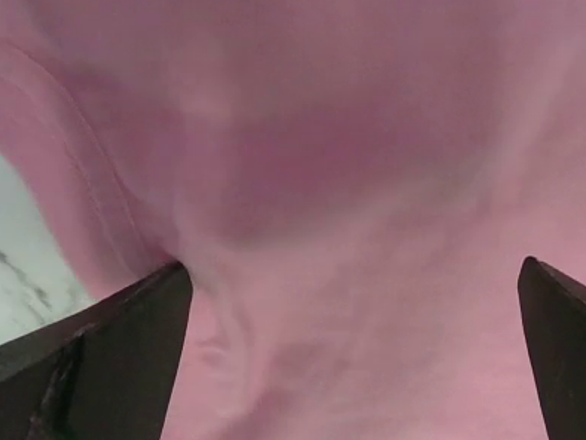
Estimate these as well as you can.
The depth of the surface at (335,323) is 18.7 centimeters.
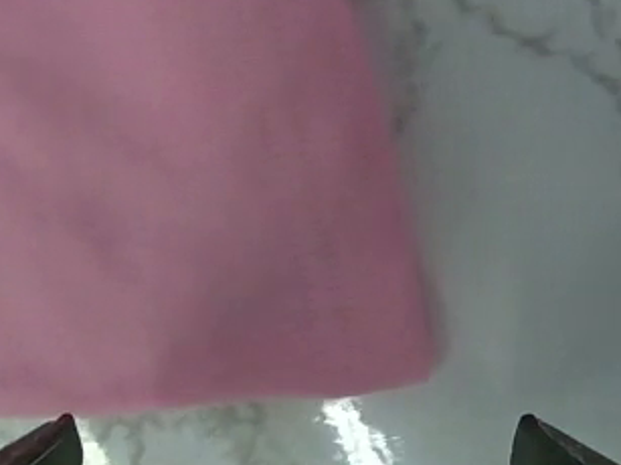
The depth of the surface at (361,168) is 15.7 centimeters.
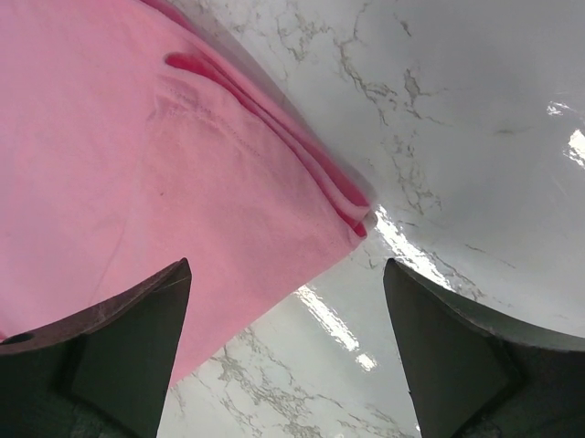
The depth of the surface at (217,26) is 17.4 centimeters.
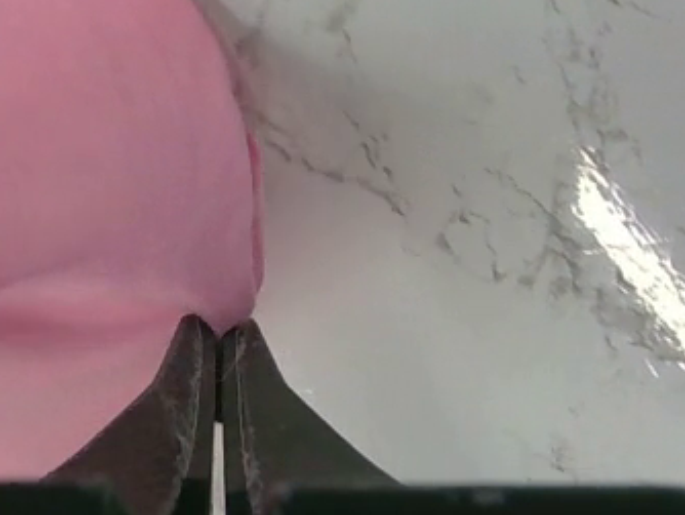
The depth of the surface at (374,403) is 23.0 centimeters.
